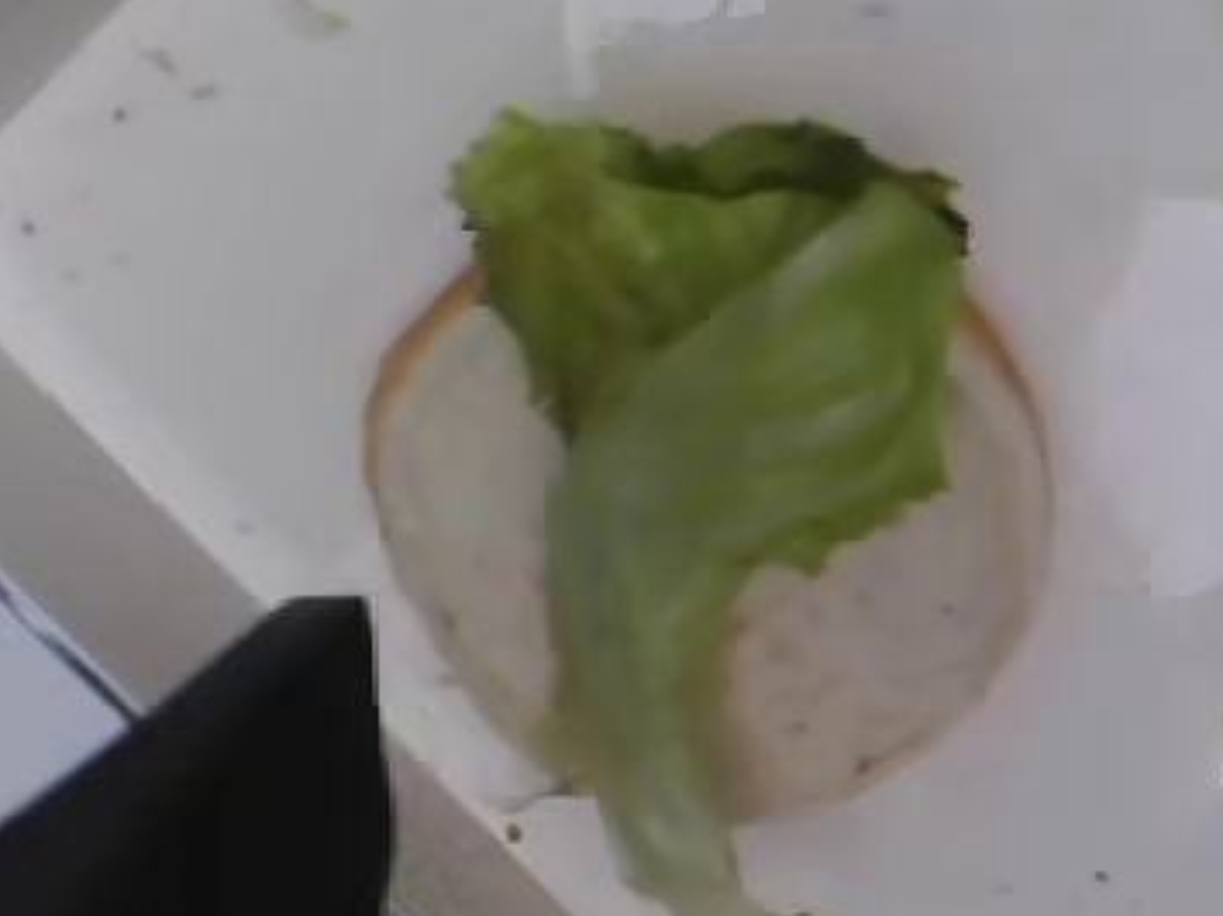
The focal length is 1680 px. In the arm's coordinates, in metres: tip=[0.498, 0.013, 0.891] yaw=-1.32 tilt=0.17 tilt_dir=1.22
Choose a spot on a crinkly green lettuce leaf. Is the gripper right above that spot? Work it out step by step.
Crinkly green lettuce leaf: pixel (732, 411)
Spot straight below the gripper: (916, 365)
Error right in the picture ≈ -0.021 m
Error up in the picture ≈ -0.005 m
Picture right, in the arm's axes = (cos(yaw), sin(yaw)) = (cos(-1.32), sin(-1.32)) = (0.248, -0.969)
Picture up, in the arm's axes = (-sin(yaw), cos(yaw)) = (0.969, 0.248)
Move = error right × picture right + error up × picture up = -0.021 × (0.248, -0.969) + (-0.005) × (0.969, 0.248) = (-0.010, 0.019) m
Goal = tip + move = (0.498, 0.013) + (-0.010, 0.019) = (0.488, 0.032) m
Length of the move = √((-0.010)² + 0.019²) = 0.021 m
Lined up (within 0.02 m)? 0.021 ≥ 0.02, so no
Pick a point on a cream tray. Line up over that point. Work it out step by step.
Cream tray: pixel (98, 494)
Spot straight below the gripper: (916, 365)
Error right in the picture ≈ -0.122 m
Error up in the picture ≈ -0.038 m
Picture right, in the arm's axes = (cos(yaw), sin(yaw)) = (cos(-1.32), sin(-1.32)) = (0.248, -0.969)
Picture up, in the arm's axes = (-sin(yaw), cos(yaw)) = (0.969, 0.248)
Move = error right × picture right + error up × picture up = -0.122 × (0.248, -0.969) + (-0.038) × (0.969, 0.248) = (-0.067, 0.109) m
Goal = tip + move = (0.498, 0.013) + (-0.067, 0.109) = (0.431, 0.122) m
Length of the move = √((-0.067)² + 0.109²) = 0.128 m
Already lined up (within 0.02 m)? 0.128 ≥ 0.02, so no
